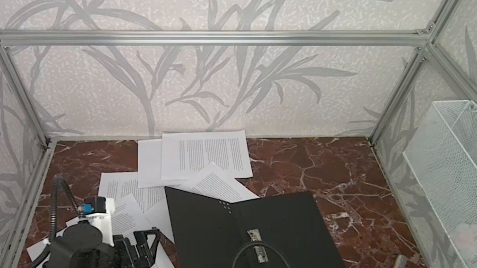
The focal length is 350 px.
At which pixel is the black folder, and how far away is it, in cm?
(282, 240), 99.6 cm
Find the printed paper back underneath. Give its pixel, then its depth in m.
(149, 153), 1.189 m
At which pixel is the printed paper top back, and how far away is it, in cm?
(184, 154), 119.1 cm
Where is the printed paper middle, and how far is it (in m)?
(113, 186), 1.105 m
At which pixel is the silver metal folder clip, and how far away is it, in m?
(253, 233), 0.995 m
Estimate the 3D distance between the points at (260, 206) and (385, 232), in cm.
36.1
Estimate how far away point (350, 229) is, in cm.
101.7
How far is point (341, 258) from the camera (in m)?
0.949
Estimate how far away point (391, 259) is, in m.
0.948
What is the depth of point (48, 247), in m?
0.489
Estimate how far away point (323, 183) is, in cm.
112.3
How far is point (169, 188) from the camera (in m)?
0.949
